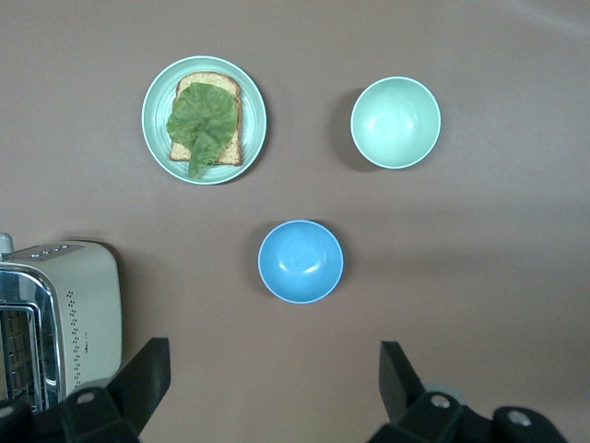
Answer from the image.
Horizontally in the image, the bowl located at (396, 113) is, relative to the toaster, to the right.
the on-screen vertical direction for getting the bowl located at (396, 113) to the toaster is down
